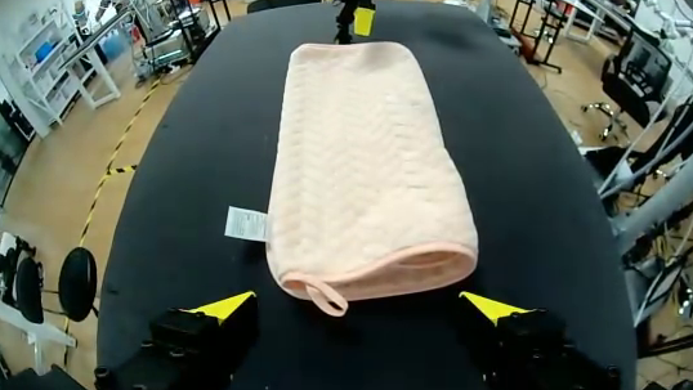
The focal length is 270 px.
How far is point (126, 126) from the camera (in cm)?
146.1
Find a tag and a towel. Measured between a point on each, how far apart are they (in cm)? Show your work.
Tag: at (245, 224), depth ≈ 24.1 cm
Towel: at (369, 158), depth ≈ 25.7 cm
Gap across the image ≈ 13.1 cm
Depth gap = 25.7 − 24.1 = 1.6 cm
Total distance = √(gap across the image² + depth gap²) = √(13.1² + 1.6²) = 13.2 cm
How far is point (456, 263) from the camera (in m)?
0.203
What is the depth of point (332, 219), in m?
0.227
